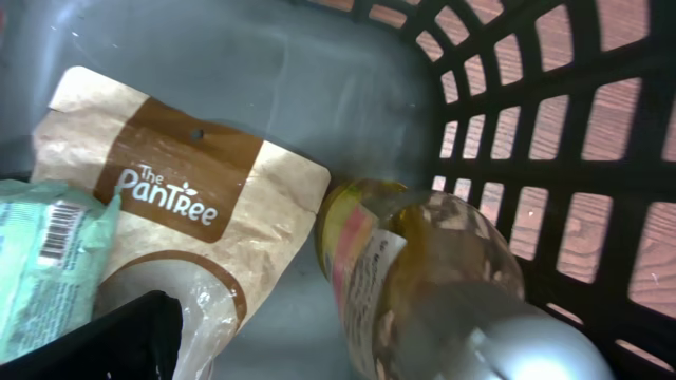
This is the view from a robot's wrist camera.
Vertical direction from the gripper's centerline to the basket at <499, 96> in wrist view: up
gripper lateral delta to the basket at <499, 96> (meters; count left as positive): -0.070
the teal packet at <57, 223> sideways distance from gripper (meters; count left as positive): 0.127
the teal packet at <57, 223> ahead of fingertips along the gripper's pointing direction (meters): 0.061
